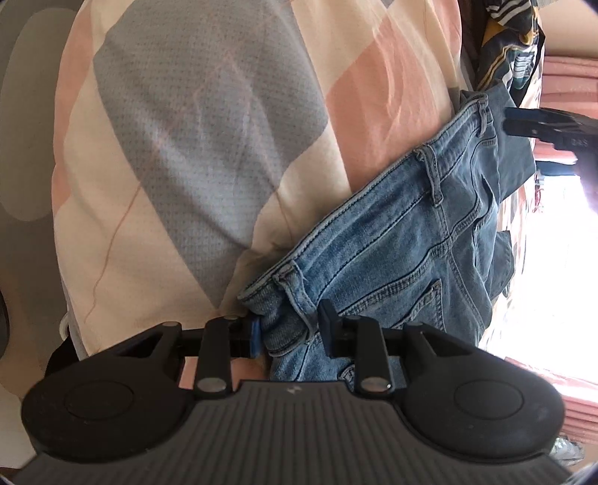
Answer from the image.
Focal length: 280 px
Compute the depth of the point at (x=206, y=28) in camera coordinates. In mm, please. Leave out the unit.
85
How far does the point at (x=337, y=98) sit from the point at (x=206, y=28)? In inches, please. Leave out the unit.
3.3
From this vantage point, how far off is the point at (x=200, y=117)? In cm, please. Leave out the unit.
9.9
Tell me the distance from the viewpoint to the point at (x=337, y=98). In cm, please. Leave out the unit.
14.2
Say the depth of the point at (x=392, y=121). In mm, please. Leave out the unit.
163
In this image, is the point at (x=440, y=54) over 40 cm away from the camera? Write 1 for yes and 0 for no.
0
